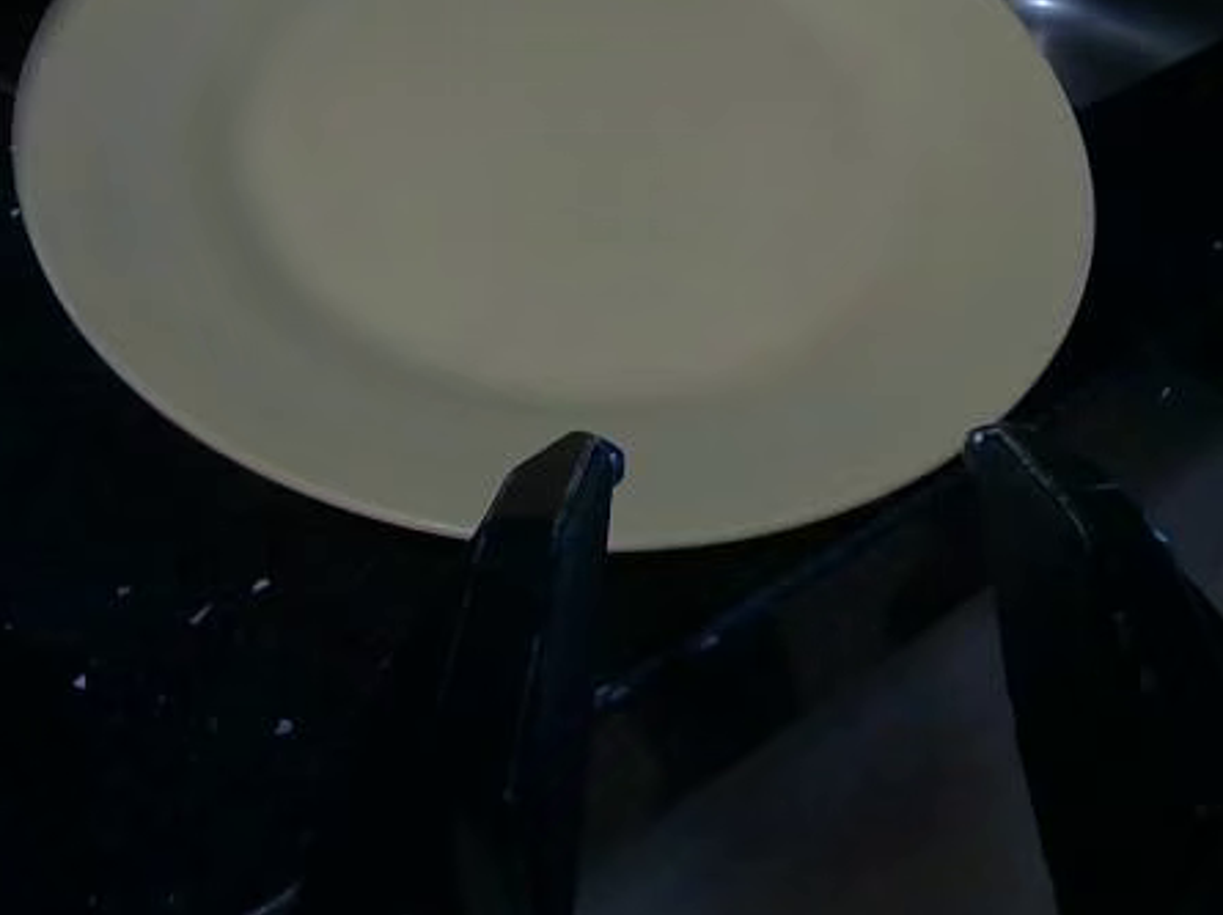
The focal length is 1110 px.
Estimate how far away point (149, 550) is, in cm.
19.4
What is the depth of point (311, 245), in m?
0.21
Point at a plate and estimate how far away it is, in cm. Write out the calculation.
Position in the image: (465, 130)
Edge pixels: (16, 124), (1090, 214)
Size in the image = √((1090 − 16)² + (214 − 124)²) = 1078 px
True size ≈ 21.1 cm
Depth = focal length × true size ÷ size in the image = 1110 × 21.1 ÷ 1078 = 21.7 cm
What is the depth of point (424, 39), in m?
0.25
